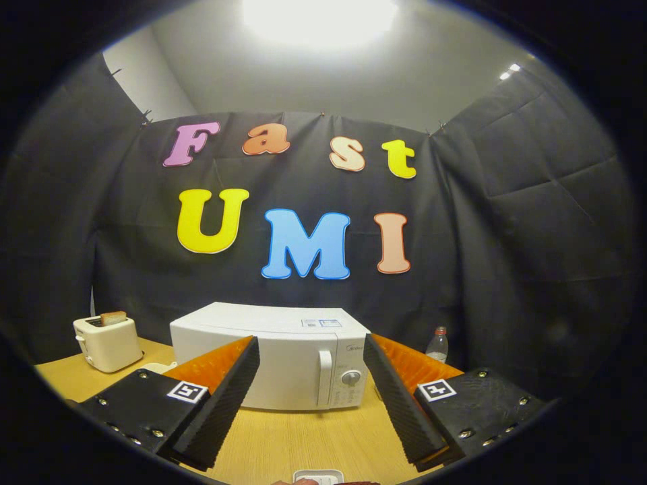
<question>which of the microwave @ (275,357) and the surface at (298,259) does the camera see from farther away
Answer in JSON.</question>
<answer>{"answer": "surface at (298,259)"}</answer>
<question>Which one is less deep in the scene, the surface at (235,209) or the surface at (296,399)? Answer in JSON.</question>
<answer>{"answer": "surface at (296,399)"}</answer>
<question>Calculate the distance from the surface at (296,399) to the microwave @ (275,357). I need it in mm. Answer in JSON.</question>
<answer>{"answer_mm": 132}</answer>
<question>Could you check which is nearer to the camera, the surface at (143,285) or the surface at (220,100)? Answer in JSON.</question>
<answer>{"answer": "surface at (143,285)"}</answer>
<question>How far does the surface at (322,263) lie from the point of view of this shot (mm)? Answer in JSON.</question>
<answer>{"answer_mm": 859}</answer>
<question>depth from camera for the surface at (170,154)
I need it in mm. Answer in JSON.</question>
<answer>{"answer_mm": 809}</answer>
<question>Based on this photo, what's the distance between the surface at (220,100) and the surface at (322,263) (mm)? Answer in JSON.</question>
<answer>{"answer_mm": 2347}</answer>
